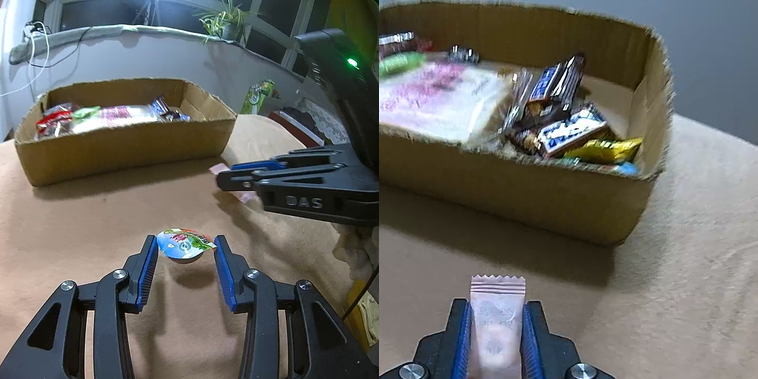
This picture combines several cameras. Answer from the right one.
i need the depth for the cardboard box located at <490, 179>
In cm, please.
14.4 cm

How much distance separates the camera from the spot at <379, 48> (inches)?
8.5 in

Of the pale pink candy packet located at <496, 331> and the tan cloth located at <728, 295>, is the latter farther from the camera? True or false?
true

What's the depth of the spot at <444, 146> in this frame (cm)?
12.8 cm

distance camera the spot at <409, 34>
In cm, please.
24.3 cm

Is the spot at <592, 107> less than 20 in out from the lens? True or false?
true

